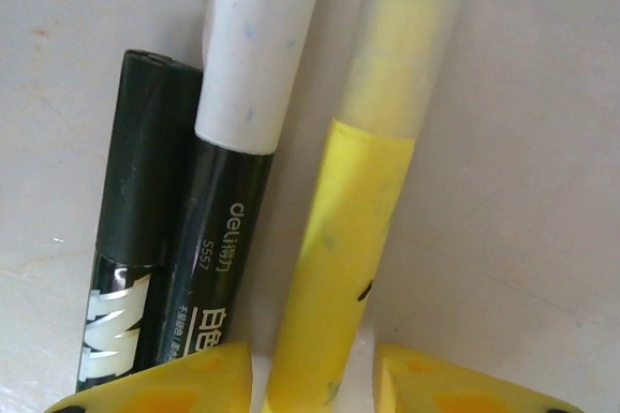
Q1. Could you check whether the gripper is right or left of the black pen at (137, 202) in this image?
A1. right

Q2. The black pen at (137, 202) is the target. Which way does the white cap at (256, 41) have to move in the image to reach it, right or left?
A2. left

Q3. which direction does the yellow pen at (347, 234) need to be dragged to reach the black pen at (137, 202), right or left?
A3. left

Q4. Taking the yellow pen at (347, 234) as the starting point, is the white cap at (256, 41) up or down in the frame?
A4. up

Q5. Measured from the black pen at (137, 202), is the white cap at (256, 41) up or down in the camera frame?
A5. up

